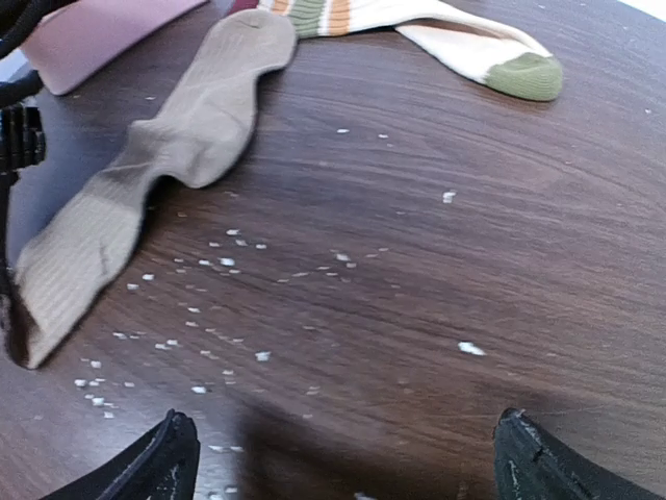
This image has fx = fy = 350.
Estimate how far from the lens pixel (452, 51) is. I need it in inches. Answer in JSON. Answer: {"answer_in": 8.1}
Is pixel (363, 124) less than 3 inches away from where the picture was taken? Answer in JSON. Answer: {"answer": false}
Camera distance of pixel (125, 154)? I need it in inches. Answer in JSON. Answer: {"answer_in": 7.6}
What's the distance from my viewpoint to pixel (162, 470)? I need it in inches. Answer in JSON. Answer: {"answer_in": 2.8}
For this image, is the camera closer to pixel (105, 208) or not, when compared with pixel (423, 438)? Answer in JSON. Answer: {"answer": false}
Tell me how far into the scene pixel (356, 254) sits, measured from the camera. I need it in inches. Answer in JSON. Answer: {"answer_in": 5.6}
